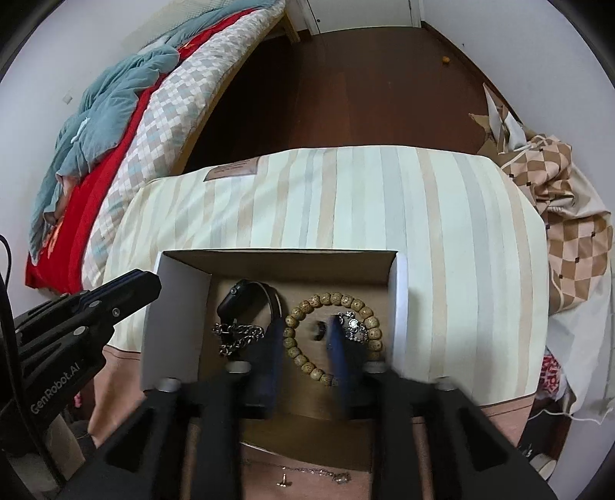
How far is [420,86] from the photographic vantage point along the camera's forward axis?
2.620 ft

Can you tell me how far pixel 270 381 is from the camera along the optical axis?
3.15 inches

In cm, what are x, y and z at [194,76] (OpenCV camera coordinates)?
(-31.2, -52.0, 45.8)

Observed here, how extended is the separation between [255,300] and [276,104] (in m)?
1.158

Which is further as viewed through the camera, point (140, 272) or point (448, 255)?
point (448, 255)

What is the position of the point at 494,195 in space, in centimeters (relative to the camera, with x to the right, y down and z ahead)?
(16.9, -5.9, 15.7)

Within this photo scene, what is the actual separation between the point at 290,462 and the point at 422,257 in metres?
0.209

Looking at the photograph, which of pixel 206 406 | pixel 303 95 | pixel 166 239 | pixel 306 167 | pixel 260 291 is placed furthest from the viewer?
pixel 303 95

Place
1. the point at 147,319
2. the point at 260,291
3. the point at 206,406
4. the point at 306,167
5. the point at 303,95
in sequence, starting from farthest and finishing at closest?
1. the point at 303,95
2. the point at 306,167
3. the point at 260,291
4. the point at 147,319
5. the point at 206,406

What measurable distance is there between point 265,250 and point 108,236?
38.0cm

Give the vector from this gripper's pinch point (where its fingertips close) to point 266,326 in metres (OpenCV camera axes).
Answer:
(-0.034, 0.019, 0.066)

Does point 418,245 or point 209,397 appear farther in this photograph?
point 418,245

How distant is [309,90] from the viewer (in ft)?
3.202

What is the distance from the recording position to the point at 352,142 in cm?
79.4

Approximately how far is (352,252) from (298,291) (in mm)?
82

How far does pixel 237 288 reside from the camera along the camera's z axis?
17.7cm

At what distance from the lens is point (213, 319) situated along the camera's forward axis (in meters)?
0.212

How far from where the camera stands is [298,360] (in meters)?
0.173

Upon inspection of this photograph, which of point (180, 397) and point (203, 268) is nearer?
point (180, 397)

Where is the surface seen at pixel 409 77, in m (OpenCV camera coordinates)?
(0.522, -0.927, 0.837)

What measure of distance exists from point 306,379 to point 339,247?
0.368 feet

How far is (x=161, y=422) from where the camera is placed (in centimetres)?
4.9

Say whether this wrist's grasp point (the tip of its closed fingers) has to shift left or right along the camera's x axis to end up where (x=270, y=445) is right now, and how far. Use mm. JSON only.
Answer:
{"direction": "left", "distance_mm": 22}

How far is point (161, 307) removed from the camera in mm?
165

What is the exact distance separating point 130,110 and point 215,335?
2.053 ft

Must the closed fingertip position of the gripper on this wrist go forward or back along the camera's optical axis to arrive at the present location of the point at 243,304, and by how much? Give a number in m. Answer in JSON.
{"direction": "forward", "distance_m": 0.057}

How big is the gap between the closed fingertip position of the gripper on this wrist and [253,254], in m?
0.056
